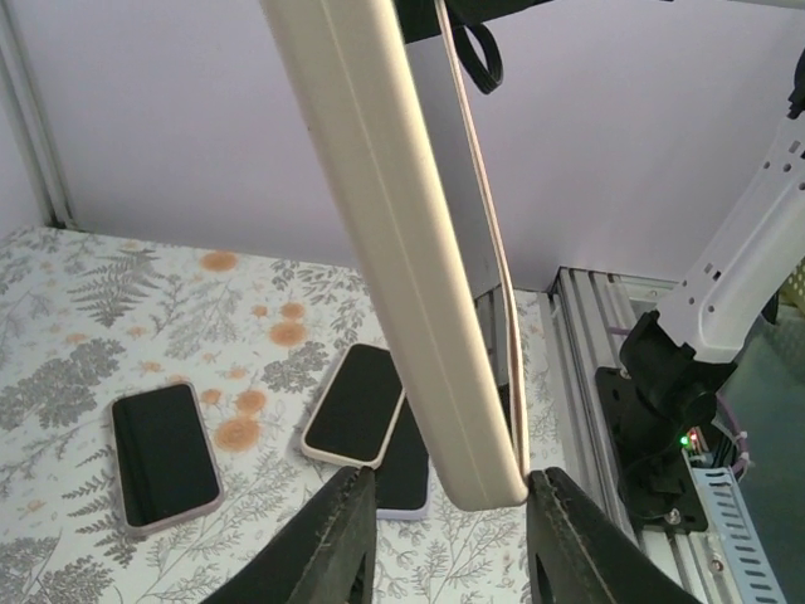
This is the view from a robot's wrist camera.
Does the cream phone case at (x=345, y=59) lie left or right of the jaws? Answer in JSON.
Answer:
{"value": "left"}
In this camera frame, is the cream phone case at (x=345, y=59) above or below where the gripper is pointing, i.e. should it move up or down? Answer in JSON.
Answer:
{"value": "up"}
